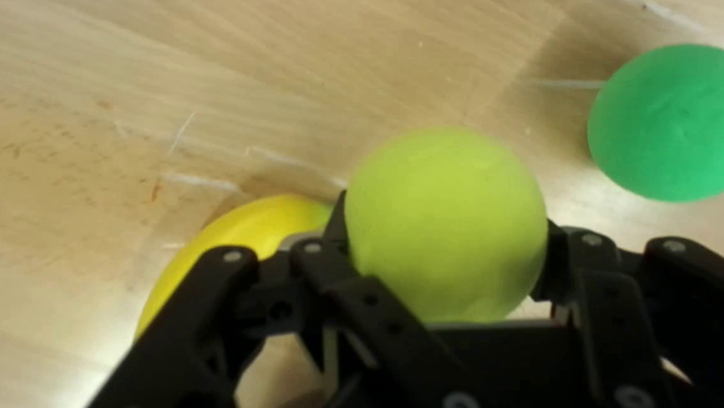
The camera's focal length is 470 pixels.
Say the depth of the surface at (47, 83). Answer in metres.

0.229

Say the depth of the surface at (464, 314). Answer in metres.

0.129

Say the depth of the surface at (164, 395). Answer in metres.

0.075

Say the depth of the surface at (107, 109). Answer in metres.

0.233

Say the depth of the surface at (184, 342). Answer in metres.

0.087

Say the depth of the surface at (32, 73). Answer in metres.

0.227

The surface at (103, 314) is how far from the camera? Answer in metres.

0.262

distance the surface at (107, 109) and the surface at (464, 314)
Answer in metres.

0.202

